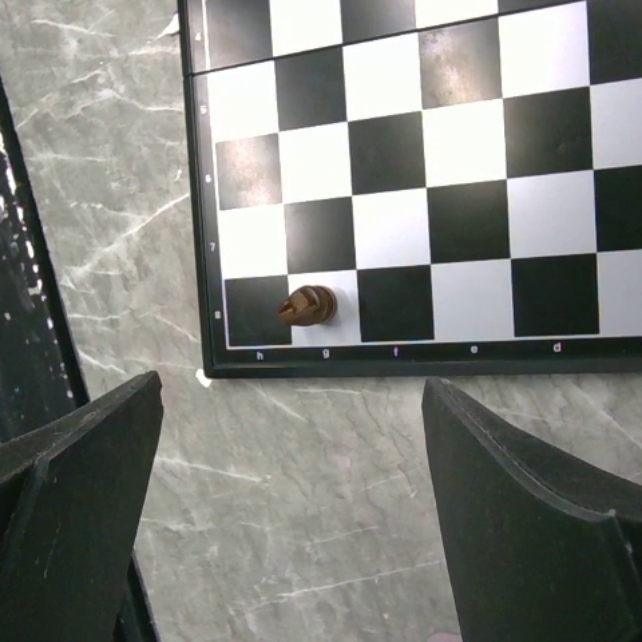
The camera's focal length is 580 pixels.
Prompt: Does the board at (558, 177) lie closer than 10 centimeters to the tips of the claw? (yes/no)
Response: no

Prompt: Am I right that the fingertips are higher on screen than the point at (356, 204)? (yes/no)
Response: no

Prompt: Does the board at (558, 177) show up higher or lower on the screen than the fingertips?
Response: higher

